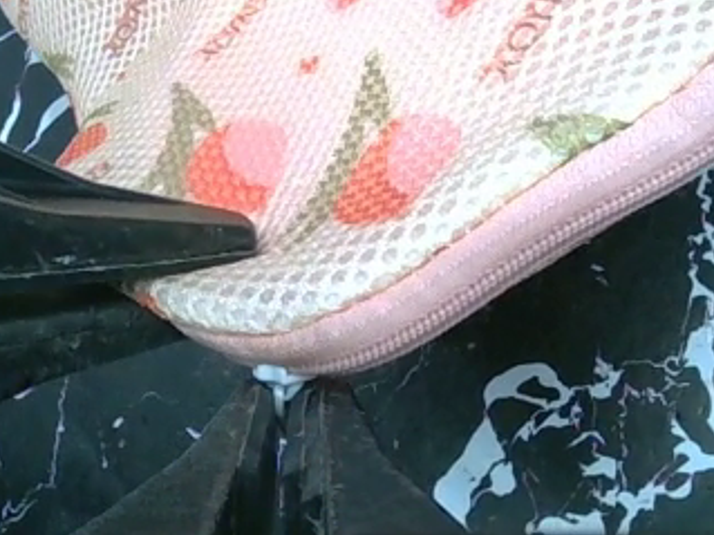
Okay, how far behind the spot at (119, 265) does the spot at (162, 354) sit? Roughly 16.1 cm
Estimate depth: the spot at (200, 401). Roughly 29.2 cm
Along the viewing direction, how far away is the spot at (379, 433)? Roughly 26.6 cm
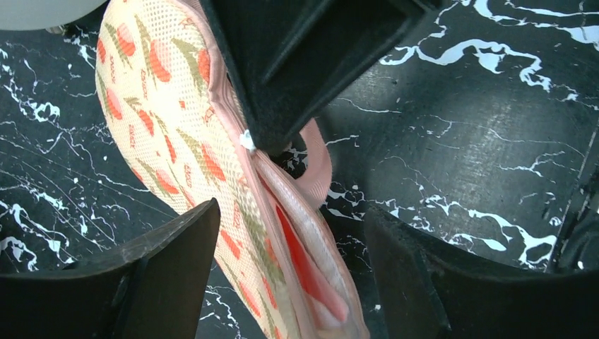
Estimate depth: the spot at (537, 193). Roughly 21.7 cm
Along the viewing direction, how far away is the spot at (354, 206)? Roughly 25.4 cm
